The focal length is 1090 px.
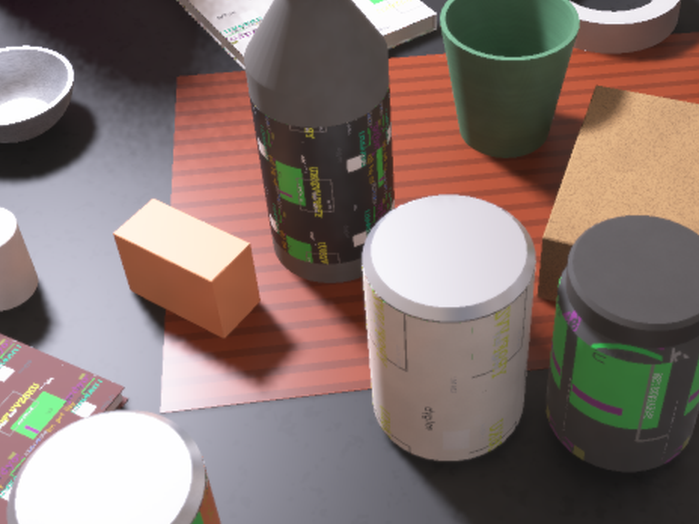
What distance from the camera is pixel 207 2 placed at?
0.771 meters

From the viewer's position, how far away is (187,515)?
14.68 inches

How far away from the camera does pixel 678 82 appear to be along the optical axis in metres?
0.703

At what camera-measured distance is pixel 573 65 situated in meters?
0.722

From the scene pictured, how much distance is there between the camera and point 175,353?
0.574 metres

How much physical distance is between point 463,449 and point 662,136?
0.218 metres

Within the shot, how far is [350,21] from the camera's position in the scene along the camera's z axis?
0.506 m

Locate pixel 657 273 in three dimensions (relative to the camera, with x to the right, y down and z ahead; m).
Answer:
(0.129, 0.005, 0.448)

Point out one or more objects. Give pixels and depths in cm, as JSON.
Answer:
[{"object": "bottle", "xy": [320, 115], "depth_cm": 51.5}, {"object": "box", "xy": [684, 184], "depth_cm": 56.9}]

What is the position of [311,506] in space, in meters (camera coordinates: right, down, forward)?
(-0.017, 0.112, 0.508)

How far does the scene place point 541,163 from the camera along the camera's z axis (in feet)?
2.155

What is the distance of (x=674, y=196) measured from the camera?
56.4 cm
